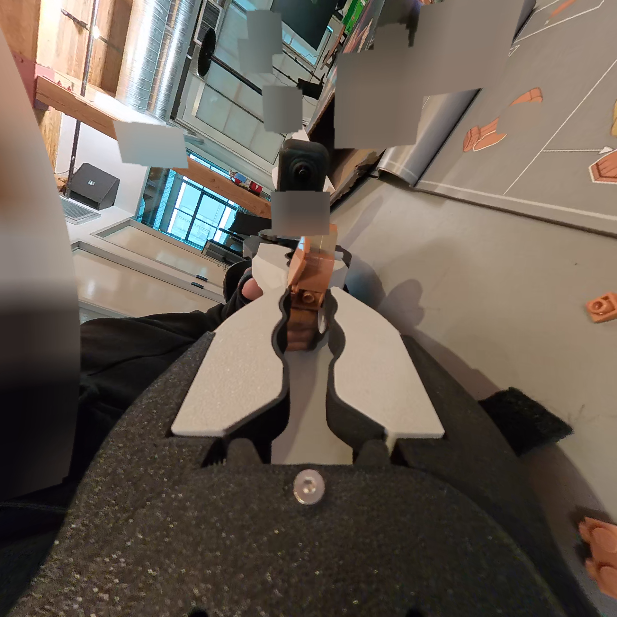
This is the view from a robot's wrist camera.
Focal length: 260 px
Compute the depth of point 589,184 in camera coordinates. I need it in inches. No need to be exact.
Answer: 4 inches
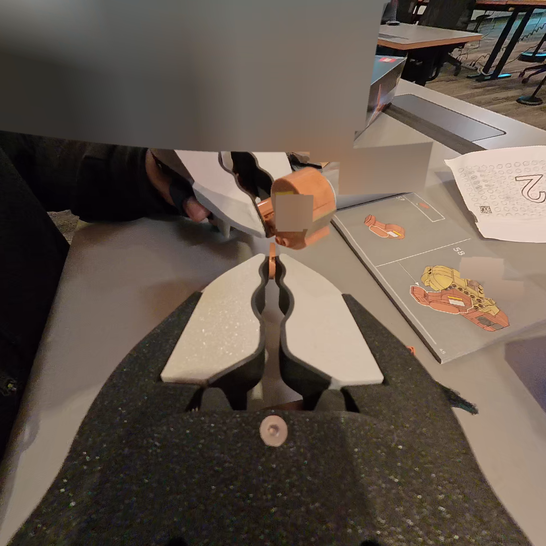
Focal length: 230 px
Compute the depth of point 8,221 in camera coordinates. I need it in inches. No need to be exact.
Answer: 7 inches
